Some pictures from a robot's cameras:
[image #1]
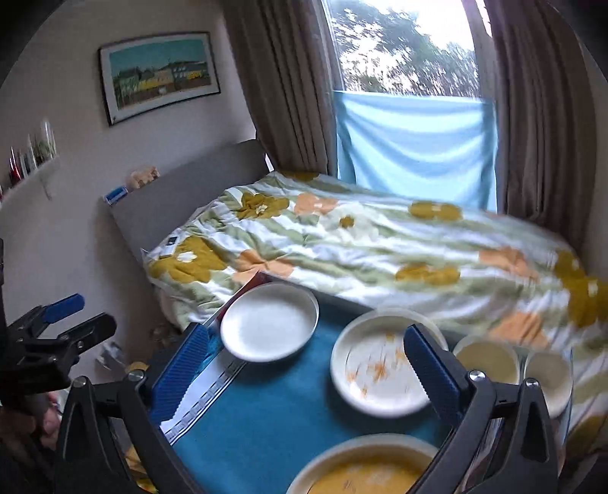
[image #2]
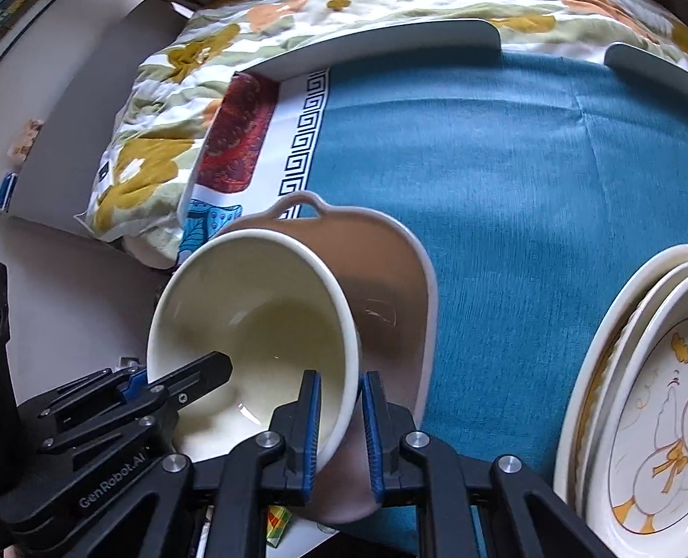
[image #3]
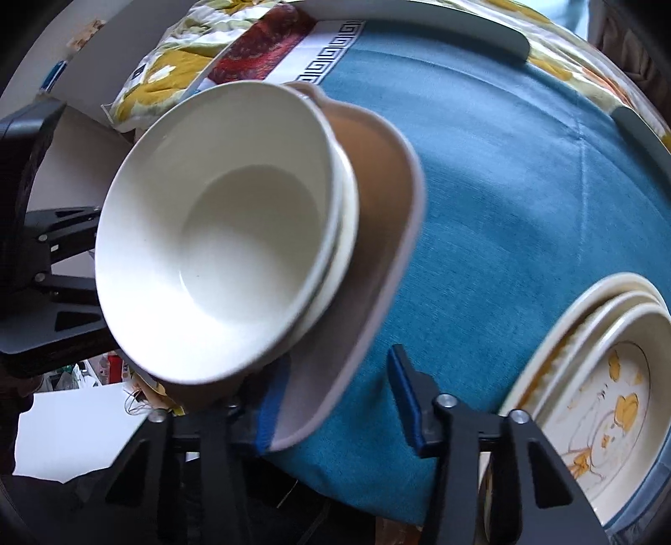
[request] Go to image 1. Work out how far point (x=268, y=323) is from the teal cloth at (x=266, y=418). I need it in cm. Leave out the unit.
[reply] 19
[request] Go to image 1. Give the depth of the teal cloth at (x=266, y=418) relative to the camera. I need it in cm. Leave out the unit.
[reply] 28
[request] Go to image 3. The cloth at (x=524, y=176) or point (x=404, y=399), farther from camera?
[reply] cloth at (x=524, y=176)
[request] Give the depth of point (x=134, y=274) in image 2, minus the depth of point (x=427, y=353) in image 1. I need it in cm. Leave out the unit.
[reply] 84
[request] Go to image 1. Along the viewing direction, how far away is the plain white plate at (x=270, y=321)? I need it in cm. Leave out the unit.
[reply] 44
